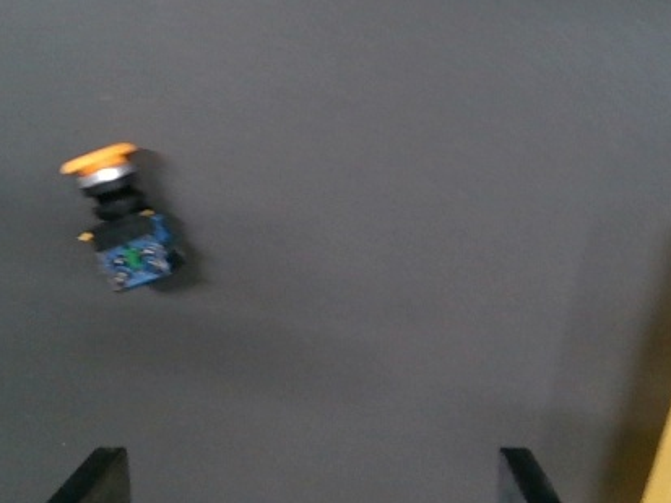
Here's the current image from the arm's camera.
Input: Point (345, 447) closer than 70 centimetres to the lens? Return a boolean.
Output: true
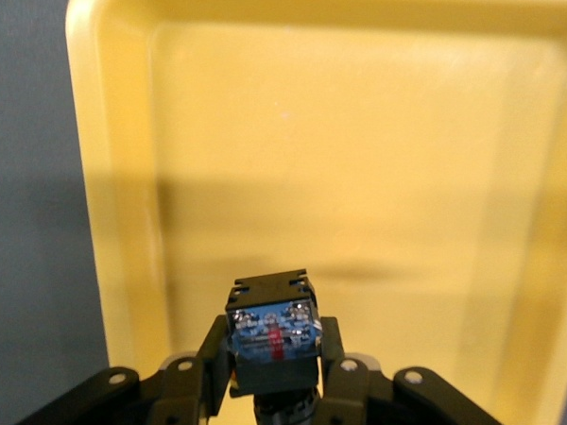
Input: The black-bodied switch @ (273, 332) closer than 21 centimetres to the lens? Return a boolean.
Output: true
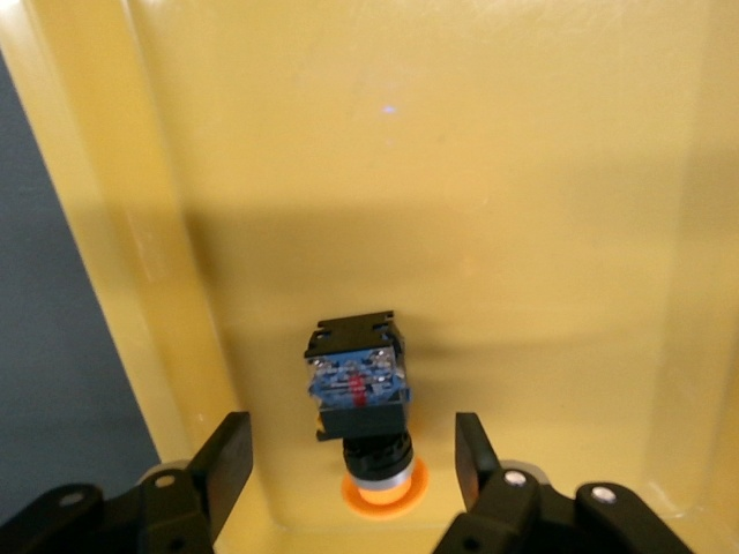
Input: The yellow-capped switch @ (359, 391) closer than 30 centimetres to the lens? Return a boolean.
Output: true
